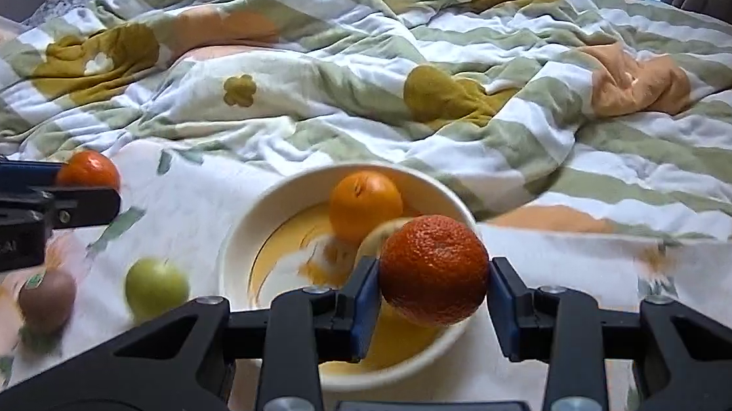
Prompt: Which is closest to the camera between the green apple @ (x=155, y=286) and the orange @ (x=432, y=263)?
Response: The orange is closer.

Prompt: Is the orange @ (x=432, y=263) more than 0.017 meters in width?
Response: Yep

